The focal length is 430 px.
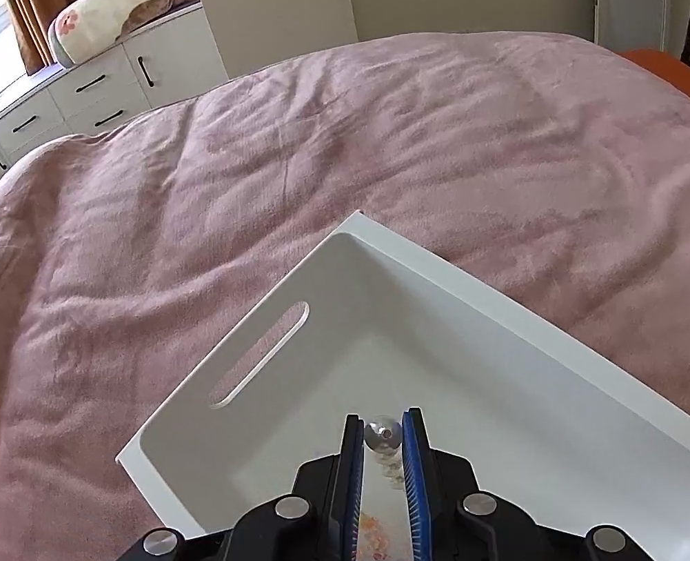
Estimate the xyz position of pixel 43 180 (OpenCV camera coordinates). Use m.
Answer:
(-0.460, -0.163, 0.513)

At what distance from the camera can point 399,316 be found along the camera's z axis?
256mm

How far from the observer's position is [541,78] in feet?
1.573

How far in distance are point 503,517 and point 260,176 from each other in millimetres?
426

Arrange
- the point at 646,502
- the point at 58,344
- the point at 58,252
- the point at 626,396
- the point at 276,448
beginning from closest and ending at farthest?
the point at 626,396
the point at 646,502
the point at 276,448
the point at 58,344
the point at 58,252

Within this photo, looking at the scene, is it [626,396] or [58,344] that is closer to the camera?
[626,396]

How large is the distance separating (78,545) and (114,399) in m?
0.124

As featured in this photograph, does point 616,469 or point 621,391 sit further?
point 616,469

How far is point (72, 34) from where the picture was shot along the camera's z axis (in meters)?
1.048

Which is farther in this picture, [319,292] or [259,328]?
[319,292]

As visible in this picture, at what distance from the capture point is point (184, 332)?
0.329 m

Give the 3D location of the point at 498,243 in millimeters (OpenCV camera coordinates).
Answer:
(122, -31, 322)

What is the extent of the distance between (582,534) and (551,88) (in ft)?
1.635

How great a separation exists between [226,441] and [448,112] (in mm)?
401

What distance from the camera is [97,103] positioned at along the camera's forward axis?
1.300m

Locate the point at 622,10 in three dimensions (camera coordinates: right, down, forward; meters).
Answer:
(0.921, -0.974, 1.006)

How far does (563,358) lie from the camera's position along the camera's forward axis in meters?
0.163

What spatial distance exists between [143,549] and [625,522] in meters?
0.259

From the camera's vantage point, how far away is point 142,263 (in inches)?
15.63

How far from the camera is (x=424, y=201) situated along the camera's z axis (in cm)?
36.6

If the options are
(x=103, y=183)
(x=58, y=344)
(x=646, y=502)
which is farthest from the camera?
(x=103, y=183)

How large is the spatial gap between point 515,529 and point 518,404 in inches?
6.77

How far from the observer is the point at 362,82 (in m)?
0.518
